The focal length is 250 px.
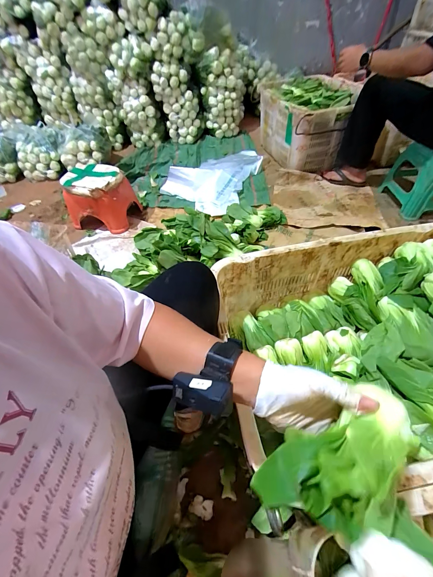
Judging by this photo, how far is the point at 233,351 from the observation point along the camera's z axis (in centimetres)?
30.7

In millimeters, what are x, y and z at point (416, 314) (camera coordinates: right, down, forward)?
(445, 57, 564)

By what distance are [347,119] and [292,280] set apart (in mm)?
1062

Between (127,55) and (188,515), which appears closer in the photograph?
(188,515)

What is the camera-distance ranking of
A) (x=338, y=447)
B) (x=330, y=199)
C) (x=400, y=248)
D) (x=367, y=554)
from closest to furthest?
1. (x=367, y=554)
2. (x=338, y=447)
3. (x=400, y=248)
4. (x=330, y=199)

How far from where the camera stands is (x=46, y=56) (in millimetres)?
1560

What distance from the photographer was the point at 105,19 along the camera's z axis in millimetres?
1472

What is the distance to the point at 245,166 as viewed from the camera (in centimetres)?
160.8

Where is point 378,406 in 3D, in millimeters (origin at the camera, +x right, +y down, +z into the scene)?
(150, 109, 235)

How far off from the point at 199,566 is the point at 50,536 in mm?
519

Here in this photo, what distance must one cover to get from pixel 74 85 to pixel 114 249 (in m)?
1.280

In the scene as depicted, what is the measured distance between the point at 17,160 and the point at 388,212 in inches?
87.08

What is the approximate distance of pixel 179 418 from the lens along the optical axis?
2.107 feet

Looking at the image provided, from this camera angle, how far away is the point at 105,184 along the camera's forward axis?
1.131 meters

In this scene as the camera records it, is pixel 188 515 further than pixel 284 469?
Yes

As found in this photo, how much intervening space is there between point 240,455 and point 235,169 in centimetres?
149.5

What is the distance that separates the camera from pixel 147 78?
1.655 metres

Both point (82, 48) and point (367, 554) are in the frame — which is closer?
point (367, 554)

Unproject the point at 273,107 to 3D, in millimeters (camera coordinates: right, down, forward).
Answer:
(331, -1044, 1461)

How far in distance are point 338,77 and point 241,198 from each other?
91.2 centimetres

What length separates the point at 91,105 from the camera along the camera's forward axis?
1683 millimetres

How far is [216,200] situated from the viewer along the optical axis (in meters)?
1.413

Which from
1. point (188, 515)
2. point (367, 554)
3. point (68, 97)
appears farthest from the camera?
point (68, 97)
